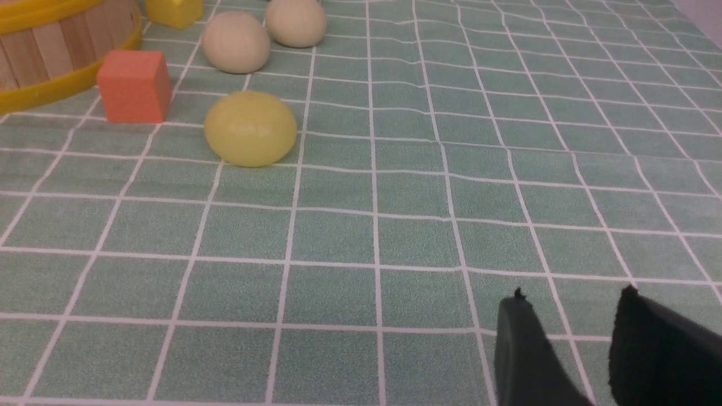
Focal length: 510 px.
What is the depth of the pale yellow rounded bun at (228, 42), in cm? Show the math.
Actual size ~ 5.2 cm
Edge pixels: (201, 42), (269, 42)
Size in the image = 269 - 201 = 68 px
Distance = focal length * actual size / size in the image = 510 * 5.2 / 68 = 39.0 cm
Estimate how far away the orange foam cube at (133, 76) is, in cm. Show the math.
Actual size ~ 4.8 cm
Edge pixels: (133, 122), (134, 50)
Size in the image = sqrt((134 - 133)**2 + (122 - 50)**2) = 72 px
Distance = focal length * actual size / size in the image = 510 * 4.8 / 72 = 34.0 cm
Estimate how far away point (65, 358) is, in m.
0.221
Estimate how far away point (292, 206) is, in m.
0.302
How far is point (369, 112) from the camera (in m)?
0.382
